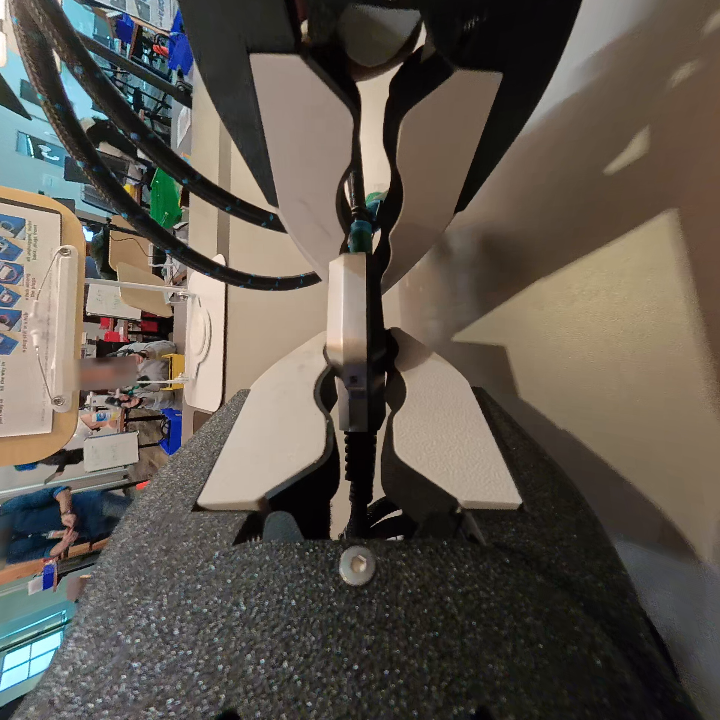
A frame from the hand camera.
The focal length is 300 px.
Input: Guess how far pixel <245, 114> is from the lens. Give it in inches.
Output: It's roughly 3.3in from the lens.
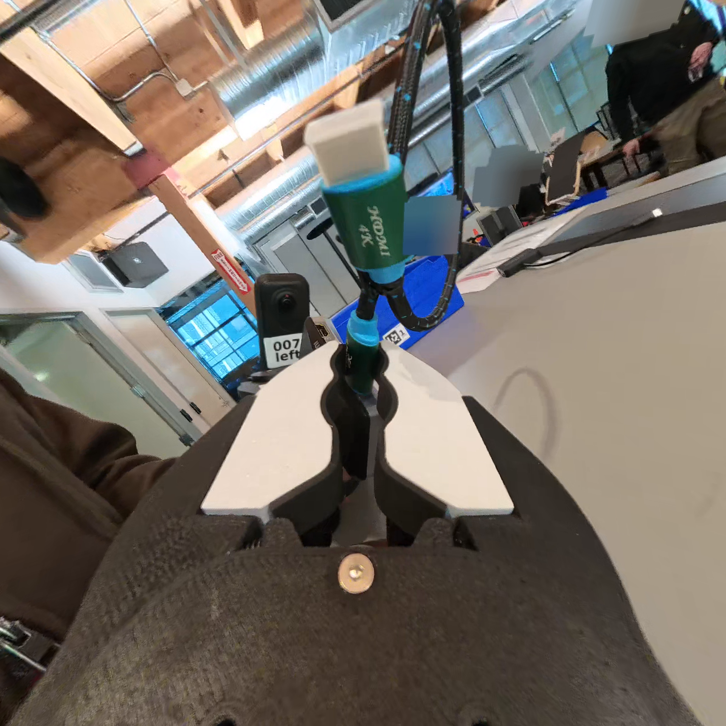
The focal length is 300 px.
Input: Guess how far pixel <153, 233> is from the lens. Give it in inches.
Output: It's roughly 146.9in from the lens.
